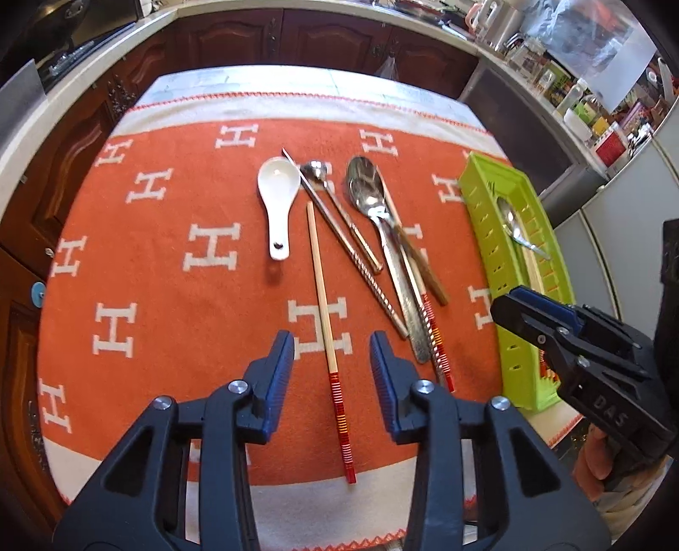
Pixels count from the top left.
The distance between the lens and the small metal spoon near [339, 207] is 9.4 in.
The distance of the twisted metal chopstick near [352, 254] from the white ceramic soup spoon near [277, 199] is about 3.2 in.
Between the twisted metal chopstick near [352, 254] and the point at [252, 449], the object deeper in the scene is the twisted metal chopstick near [352, 254].
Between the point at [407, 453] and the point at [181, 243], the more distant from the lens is the point at [181, 243].
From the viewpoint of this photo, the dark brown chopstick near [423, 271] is 8.8 in away.
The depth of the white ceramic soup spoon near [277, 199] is 8.7 in.
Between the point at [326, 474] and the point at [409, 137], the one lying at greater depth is the point at [409, 137].
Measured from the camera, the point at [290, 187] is 9.1 in away.
